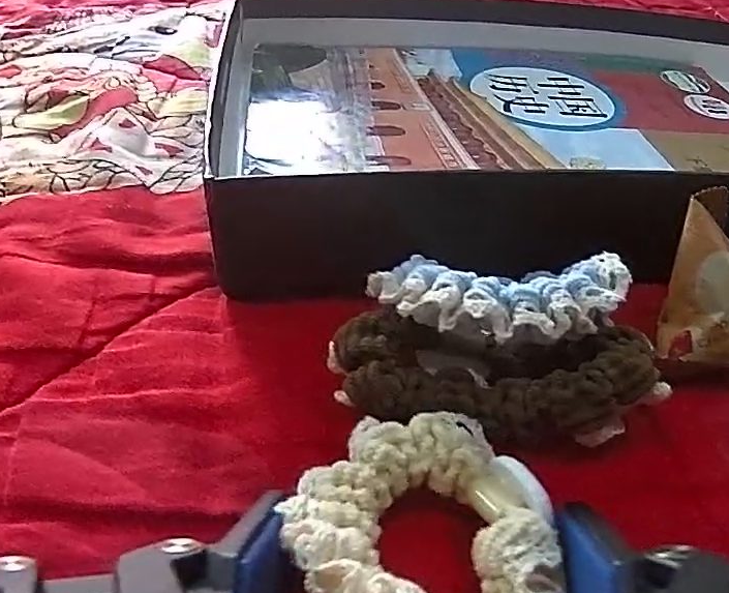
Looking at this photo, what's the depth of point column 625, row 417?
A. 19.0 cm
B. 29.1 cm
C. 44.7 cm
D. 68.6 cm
A. 19.0 cm
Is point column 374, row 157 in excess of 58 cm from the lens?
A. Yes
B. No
B. No
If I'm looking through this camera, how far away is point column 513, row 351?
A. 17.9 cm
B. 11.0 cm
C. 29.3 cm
A. 17.9 cm
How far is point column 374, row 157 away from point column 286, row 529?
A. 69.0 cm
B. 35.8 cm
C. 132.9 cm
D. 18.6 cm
D. 18.6 cm
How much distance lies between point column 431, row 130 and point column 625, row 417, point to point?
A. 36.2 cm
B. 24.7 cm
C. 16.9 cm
C. 16.9 cm
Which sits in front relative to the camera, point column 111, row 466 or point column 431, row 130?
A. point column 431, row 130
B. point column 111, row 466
B. point column 111, row 466
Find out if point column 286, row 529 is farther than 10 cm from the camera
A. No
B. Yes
B. Yes
